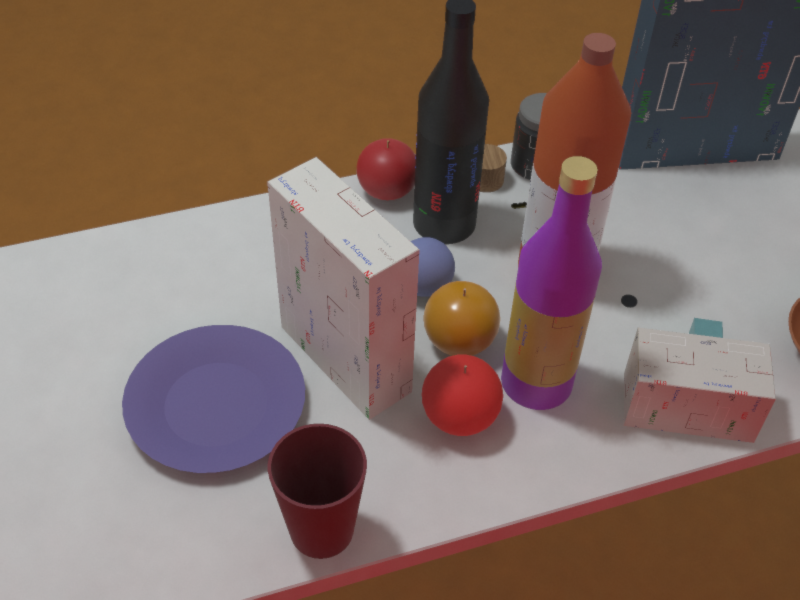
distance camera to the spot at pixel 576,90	102.1 cm
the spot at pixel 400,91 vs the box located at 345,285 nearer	The box located at 345,285
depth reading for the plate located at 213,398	109.8 cm
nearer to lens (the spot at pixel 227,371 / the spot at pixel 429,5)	The spot at pixel 227,371
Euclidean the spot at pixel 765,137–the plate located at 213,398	75.5 cm
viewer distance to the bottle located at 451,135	112.9 cm
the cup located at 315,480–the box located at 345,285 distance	18.6 cm
